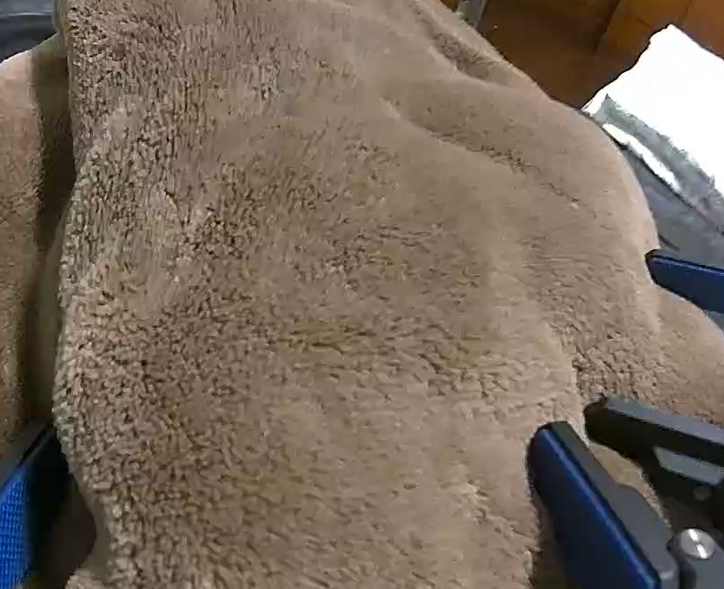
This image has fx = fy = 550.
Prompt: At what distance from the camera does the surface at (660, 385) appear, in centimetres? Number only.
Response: 12.0

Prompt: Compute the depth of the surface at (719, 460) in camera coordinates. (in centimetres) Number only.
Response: 9.9

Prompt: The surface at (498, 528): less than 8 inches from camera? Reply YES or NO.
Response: YES

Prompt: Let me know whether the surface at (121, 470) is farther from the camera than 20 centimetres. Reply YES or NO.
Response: NO

